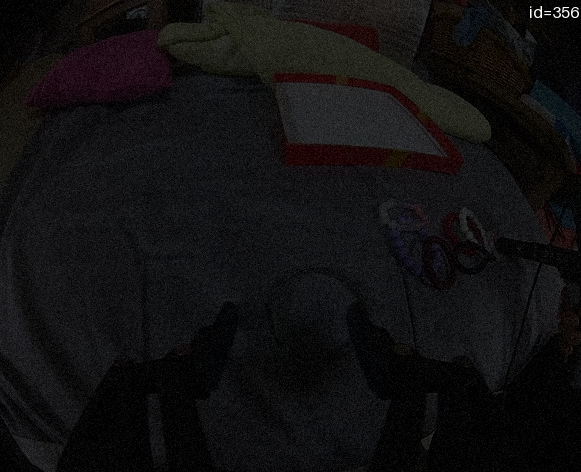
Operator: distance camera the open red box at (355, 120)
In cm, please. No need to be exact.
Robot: ~30cm
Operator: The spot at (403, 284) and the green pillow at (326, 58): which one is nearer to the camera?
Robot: the spot at (403, 284)
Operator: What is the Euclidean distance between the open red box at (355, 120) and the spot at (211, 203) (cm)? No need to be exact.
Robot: ~27cm
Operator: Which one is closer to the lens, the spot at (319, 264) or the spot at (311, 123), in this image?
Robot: the spot at (319, 264)
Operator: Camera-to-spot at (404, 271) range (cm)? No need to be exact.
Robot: ~16cm
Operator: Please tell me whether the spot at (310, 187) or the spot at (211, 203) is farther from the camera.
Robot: the spot at (310, 187)
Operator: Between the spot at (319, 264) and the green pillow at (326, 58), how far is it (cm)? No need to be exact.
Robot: ~42cm
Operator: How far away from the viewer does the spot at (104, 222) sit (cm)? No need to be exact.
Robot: ~16cm
